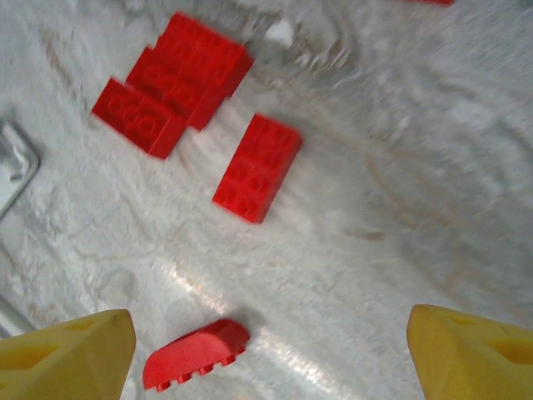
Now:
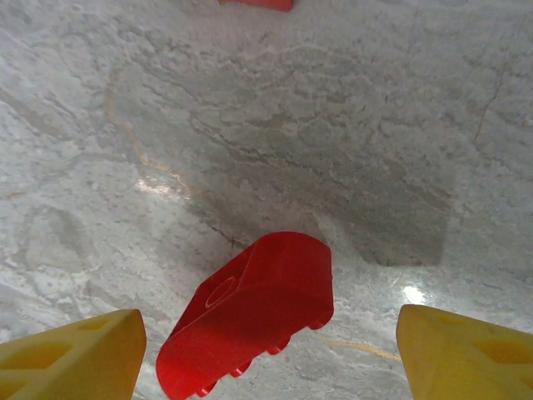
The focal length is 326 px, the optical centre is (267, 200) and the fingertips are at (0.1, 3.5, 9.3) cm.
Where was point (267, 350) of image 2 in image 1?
[198, 371]
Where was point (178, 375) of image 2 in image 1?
[153, 370]
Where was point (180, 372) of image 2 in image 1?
[155, 368]
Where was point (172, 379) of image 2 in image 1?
[149, 372]
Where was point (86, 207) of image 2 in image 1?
[143, 275]
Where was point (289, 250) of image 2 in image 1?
[227, 327]
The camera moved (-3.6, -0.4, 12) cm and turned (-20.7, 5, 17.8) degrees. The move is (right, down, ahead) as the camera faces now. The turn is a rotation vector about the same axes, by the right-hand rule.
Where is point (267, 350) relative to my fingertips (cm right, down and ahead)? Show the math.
Same point in image 1: (198, 371)
Lens distortion: small
Corrected for the turn = (198, 371) rotated by (20.7, -5, -17.8) degrees = (211, 258)
Shift in y = 258 − 350 = -92 px
Pixels from centre = 258 − 200 = 58 px
Depth = (focal length × move down − pixels from centre × move ahead) ÷ shift = (326 × (-0.4) − 58 × 12) ÷ (-92) = (-130.4 − 696) ÷ (-92) = -826.4 ÷ (-92) = 9.0 cm
Right of the camera = (x − centre x) × depth ÷ focal length = (267 − 267) × 9.0 ÷ 326 = 0.0 cm
Down from the camera = (y − centre y) × depth ÷ focal length = (350 − 200) × 9.0 ÷ 326 = 4.1 cm
From the fingertips = (right, down, depth) − fingertips = (0.0, 4.1, 9.0) − (0.1, 3.5, 9.3) = (-0.1, 0.6, -0.3) cm
Would the fingertips close on that exact spot? yes
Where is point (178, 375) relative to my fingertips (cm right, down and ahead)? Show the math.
Same point in image 1: (153, 370)
Lens distortion: small
Corrected for the turn = (153, 370) rotated by (20.7, -5, -17.8) degrees = (172, 270)
Shift in y = 270 − 375 = -105 px
Pixels from centre = 270 − 200 = 70 px
Depth = (focal length × move down − pixels from centre × move ahead) ÷ shift = (326 × (-0.4) − 70 × 12) ÷ (-105) = (-130.4 − 840) ÷ (-105) = -970.4 ÷ (-105) = 9.2 cm
Right of the camera = (x − centre x) × depth ÷ focal length = (178 − 267) × 9.2 ÷ 326 = -2.5 cm
Down from the camera = (y − centre y) × depth ÷ focal length = (375 − 200) × 9.2 ÷ 326 = 4.9 cm
From the fingertips = (right, down, depth) − fingertips = (-2.5, 4.9, 9.2) − (0.1, 3.5, 9.3) = (-2.6, 1.4, -0.1) cm
Would the fingertips close on that exact spot? maybe
